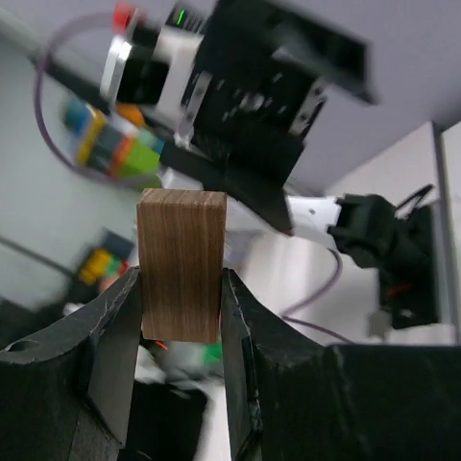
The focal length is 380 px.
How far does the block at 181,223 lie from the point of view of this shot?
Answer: About 4.9 inches.
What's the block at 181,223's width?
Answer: About 1.2 inches.
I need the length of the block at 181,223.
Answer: About 2.3 inches.
